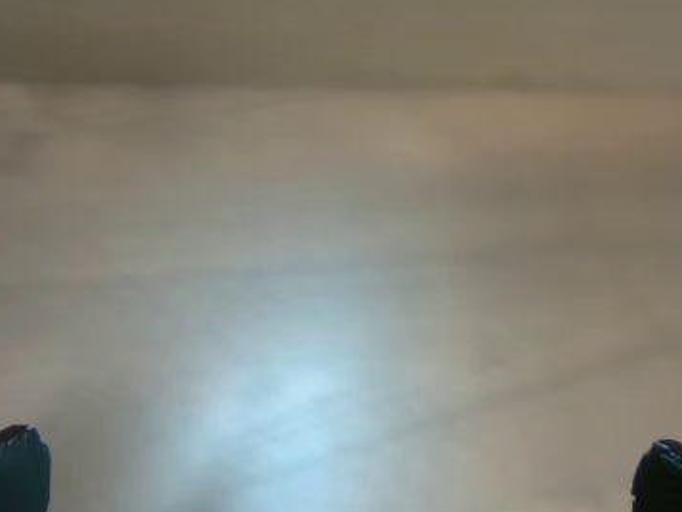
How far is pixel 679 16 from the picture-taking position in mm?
520

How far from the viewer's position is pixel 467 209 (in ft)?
1.773

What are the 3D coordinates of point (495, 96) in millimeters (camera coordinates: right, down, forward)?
(149, -154, 594)

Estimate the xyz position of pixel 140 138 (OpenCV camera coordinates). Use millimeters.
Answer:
(-157, -92, 486)

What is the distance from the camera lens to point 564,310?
528mm

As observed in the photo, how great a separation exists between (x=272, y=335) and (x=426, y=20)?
0.269 metres

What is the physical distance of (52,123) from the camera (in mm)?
473

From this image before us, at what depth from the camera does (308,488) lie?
426 mm

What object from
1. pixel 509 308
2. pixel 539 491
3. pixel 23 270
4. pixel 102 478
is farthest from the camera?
pixel 509 308

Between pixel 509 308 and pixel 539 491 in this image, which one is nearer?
pixel 539 491

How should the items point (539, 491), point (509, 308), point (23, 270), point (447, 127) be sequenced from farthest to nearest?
1. point (447, 127)
2. point (509, 308)
3. point (539, 491)
4. point (23, 270)

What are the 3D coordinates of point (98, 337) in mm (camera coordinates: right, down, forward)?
(-166, 56, 427)

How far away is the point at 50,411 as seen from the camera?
1.324 feet

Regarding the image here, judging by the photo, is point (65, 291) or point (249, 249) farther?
point (249, 249)

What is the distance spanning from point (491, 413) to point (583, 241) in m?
0.188

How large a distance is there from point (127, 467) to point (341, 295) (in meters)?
0.191

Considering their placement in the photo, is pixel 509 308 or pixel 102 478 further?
pixel 509 308

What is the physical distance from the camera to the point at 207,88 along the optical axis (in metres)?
0.516

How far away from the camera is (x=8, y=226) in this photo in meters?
0.438

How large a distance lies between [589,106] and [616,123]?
0.108 feet

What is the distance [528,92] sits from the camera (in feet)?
1.988

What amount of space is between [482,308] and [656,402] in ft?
0.555

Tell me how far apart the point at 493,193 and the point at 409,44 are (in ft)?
0.495
